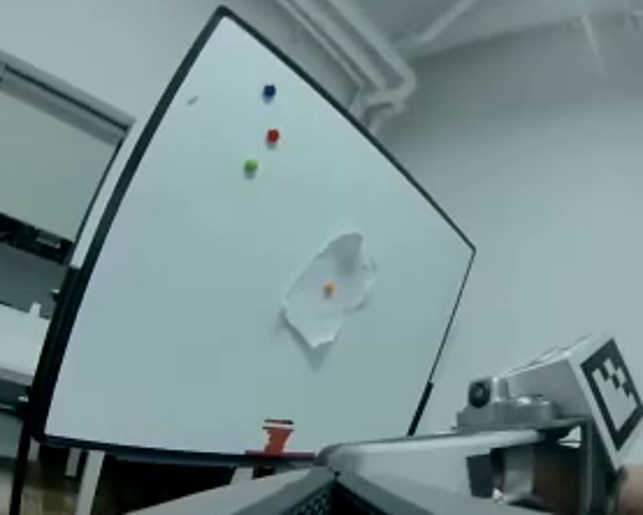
Prompt: Depth reading at pixel x=490, y=342?
Response: 5.1ft

Prompt: I need the actual distance from pixel x=381, y=506 to pixel x=172, y=59, not the on-screen one.
Response: 7.2ft

Prompt: Tell me the distance from the viewpoint to pixel x=172, y=59.
Response: 5.7ft

Prompt: Depth to pixel x=483, y=103, please.
Response: 6.9ft

Prompt: If you measured straight from pixel x=490, y=342 to pixel x=483, y=103 with a ruler, what would you get?
Response: 5.1ft

Prompt: Which of pixel x=165, y=28 and pixel x=407, y=353 is at the greater distance from the camera?
Response: Pixel x=165, y=28

Prompt: Between pixel x=407, y=353 and pixel x=600, y=110, what's the distance?
Response: 5.7ft

Prompt: Is pixel x=381, y=506 at less than 0.2ft from the camera? Answer yes or no.
Response: No

